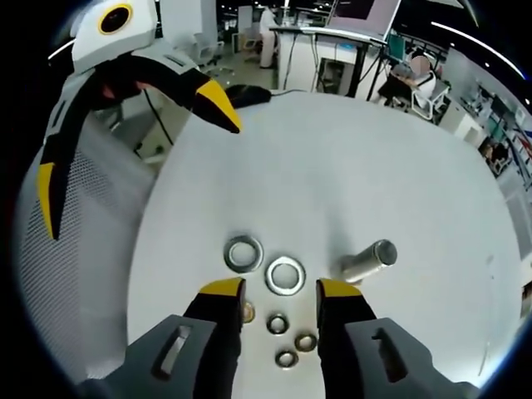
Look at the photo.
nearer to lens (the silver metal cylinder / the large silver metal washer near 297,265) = The silver metal cylinder
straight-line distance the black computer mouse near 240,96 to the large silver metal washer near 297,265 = 30 centimetres
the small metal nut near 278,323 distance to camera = 12 centimetres
